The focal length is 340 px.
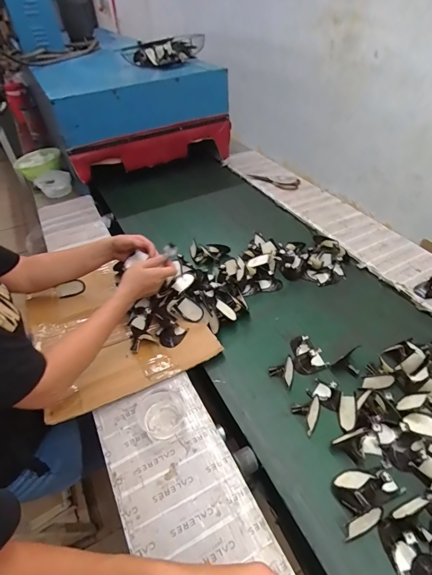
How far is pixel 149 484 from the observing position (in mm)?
562

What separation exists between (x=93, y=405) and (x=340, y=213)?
0.941 m

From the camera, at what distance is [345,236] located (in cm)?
104.8

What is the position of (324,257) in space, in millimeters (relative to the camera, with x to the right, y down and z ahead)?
(300, -83, 939)

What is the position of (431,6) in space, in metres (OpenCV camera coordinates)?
(0.884, -1.154, 1.387)

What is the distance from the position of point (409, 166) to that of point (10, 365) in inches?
75.06

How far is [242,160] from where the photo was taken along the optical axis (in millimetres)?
1463

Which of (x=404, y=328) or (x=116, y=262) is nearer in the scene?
(x=404, y=328)

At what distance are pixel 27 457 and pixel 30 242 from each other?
6.200 feet

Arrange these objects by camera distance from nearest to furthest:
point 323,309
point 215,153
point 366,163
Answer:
point 323,309 → point 215,153 → point 366,163

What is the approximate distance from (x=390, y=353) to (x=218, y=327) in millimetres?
382

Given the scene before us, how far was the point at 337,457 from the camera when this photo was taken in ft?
1.969

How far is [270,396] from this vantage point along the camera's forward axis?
26.79 inches

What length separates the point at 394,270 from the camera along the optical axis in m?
0.909

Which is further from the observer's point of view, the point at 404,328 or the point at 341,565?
the point at 404,328

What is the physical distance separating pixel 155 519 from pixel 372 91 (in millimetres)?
2022

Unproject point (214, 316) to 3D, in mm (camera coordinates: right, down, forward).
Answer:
(-3, 70, 817)

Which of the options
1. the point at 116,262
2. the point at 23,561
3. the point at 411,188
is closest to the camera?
the point at 23,561

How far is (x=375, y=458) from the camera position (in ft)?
1.930

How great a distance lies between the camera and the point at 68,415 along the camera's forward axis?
633 millimetres

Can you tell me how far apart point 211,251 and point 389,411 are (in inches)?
23.77

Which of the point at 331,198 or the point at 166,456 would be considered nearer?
the point at 166,456

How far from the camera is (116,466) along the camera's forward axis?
586 millimetres
